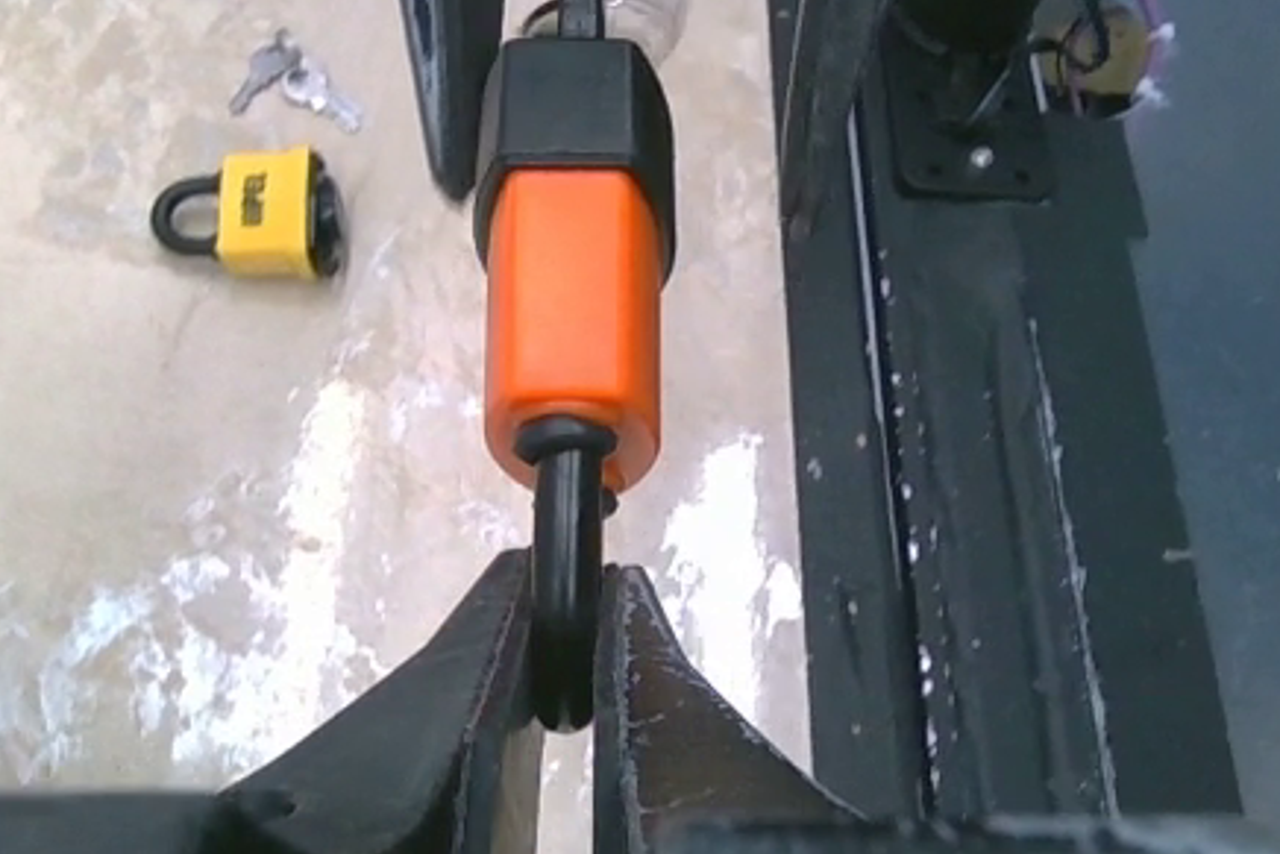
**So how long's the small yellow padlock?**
Around 0.073 meters, longest side.

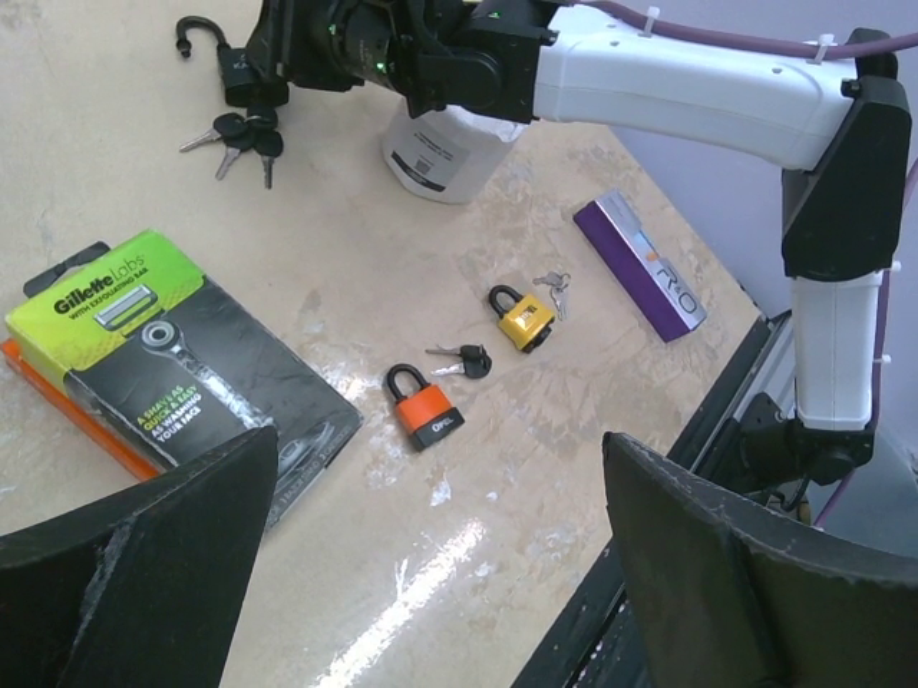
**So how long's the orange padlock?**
Around 0.075 meters, longest side.

